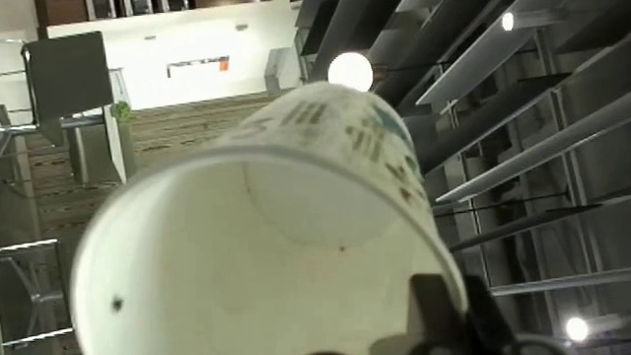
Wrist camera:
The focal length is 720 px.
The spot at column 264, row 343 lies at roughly 22 cm from the camera.
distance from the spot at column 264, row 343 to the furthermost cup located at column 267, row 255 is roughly 3 cm
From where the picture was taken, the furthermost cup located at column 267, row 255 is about 24 cm away.
